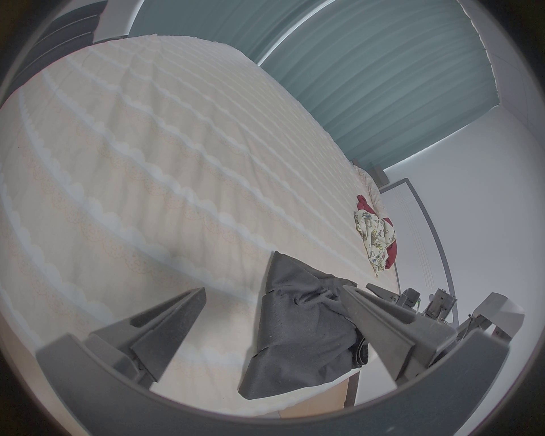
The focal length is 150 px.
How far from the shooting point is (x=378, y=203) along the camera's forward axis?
1020 mm

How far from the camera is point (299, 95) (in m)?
1.100

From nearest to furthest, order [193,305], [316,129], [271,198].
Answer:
[193,305], [271,198], [316,129]

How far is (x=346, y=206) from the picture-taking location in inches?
22.29

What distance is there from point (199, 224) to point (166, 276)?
6.8cm

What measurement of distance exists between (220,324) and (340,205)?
524 mm

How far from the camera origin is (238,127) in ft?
0.937

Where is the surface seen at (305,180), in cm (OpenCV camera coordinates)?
(9.5, -10.5, 39.6)

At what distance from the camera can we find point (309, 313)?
0.184m

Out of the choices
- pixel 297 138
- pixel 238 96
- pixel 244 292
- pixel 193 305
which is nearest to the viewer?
pixel 193 305

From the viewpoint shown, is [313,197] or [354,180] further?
[354,180]

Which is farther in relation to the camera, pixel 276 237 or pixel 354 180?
pixel 354 180

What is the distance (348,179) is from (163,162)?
93.4 cm

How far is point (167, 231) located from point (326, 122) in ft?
5.335

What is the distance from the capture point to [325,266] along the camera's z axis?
306 mm

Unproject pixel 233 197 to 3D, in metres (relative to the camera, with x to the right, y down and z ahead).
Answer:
(-0.055, -0.029, 0.210)

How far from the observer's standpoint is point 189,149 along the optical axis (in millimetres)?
186

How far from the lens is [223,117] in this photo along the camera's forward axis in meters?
0.268

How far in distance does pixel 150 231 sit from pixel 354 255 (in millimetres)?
532

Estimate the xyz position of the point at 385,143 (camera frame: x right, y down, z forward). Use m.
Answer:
(1.286, -0.838, 1.296)

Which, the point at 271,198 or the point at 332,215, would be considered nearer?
the point at 271,198

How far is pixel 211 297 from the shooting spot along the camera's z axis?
0.137 m

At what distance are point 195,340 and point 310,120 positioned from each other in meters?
1.128
